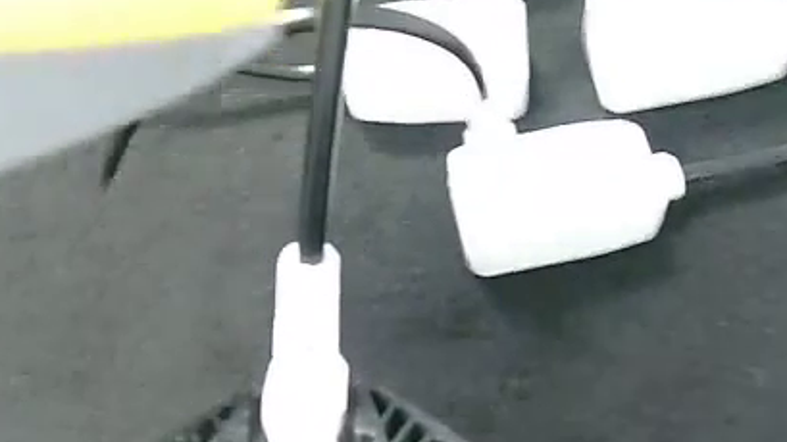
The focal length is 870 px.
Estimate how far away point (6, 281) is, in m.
0.25
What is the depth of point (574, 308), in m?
0.22
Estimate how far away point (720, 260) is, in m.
0.22
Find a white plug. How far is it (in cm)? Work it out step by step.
Location: (570, 193)
Endpoints: (453, 205), (676, 161)
Size in the image = √((676 - 453)² + (205 - 161)²) = 227 px
Actual size ≈ 5.6 cm
Depth = focal length × actual size / size in the image = 870 × 5.6 / 227 = 21.5 cm
